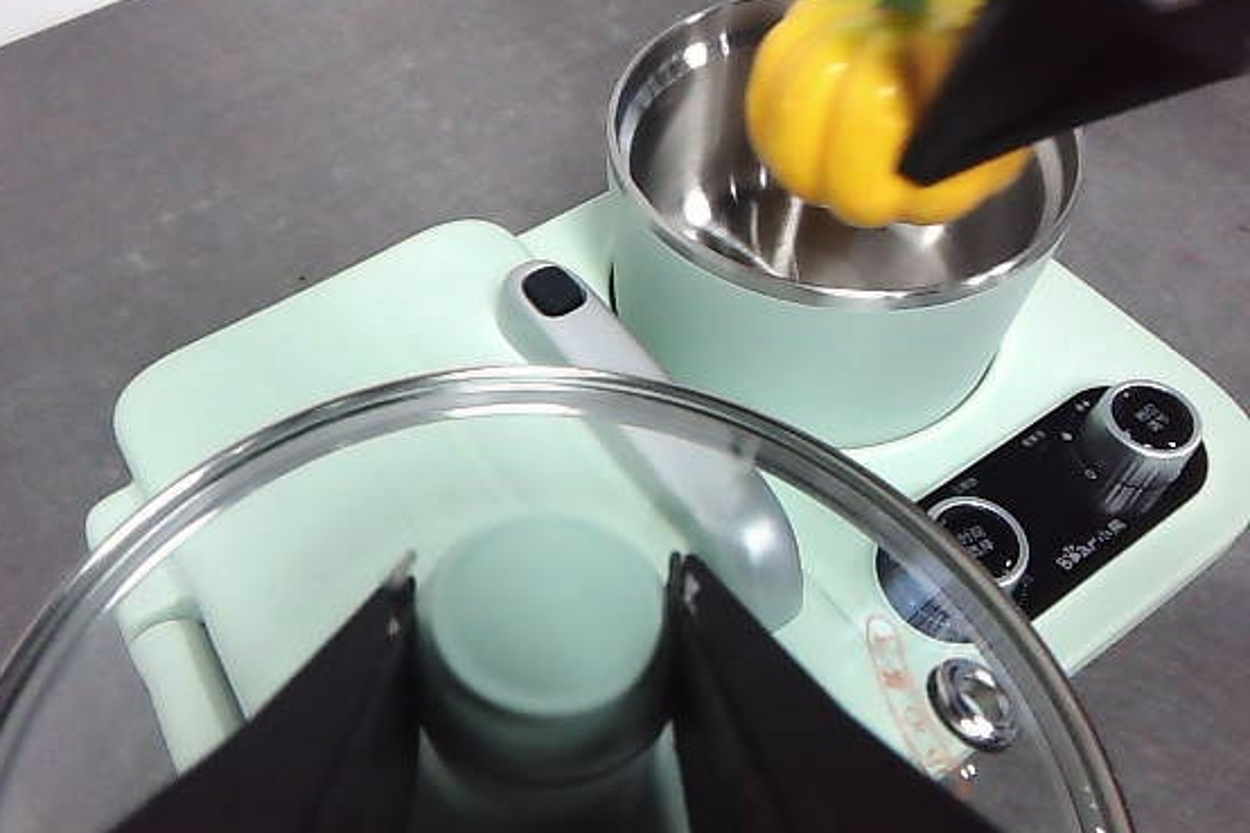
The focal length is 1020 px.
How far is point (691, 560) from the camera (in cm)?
11.7
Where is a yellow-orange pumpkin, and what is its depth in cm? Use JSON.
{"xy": [849, 95], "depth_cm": 28.7}
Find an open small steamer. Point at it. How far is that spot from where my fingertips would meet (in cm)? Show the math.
Where the fingertips would meet: at (553, 599), depth ≈ 12.3 cm
Open small steamer: at (824, 330), depth ≈ 31.9 cm
Forward = object depth - fingertip depth = 31.9 - 12.3 = 19.6 cm
Right of the fingertips ≈ 8.6 cm
Down from the fingertips ≈ -3.7 cm
Distance = √(forward² + right² + down²) = √(19.6² + 8.6² + (-3.7)²) = 21.7 cm
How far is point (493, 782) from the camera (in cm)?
10.5
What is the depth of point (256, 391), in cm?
36.3
